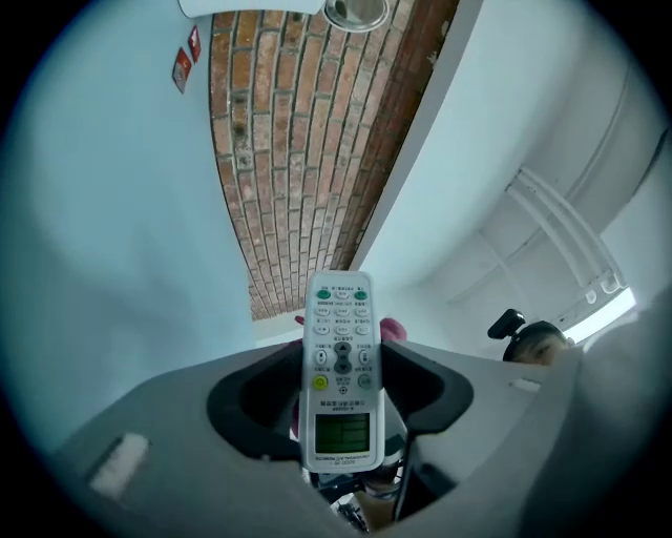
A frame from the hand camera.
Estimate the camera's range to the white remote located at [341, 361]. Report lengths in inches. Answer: 3.2 in
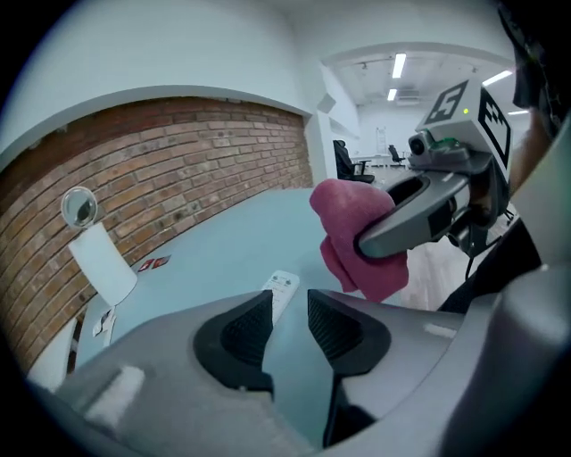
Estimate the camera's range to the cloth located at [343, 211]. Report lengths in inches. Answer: 4.1 in
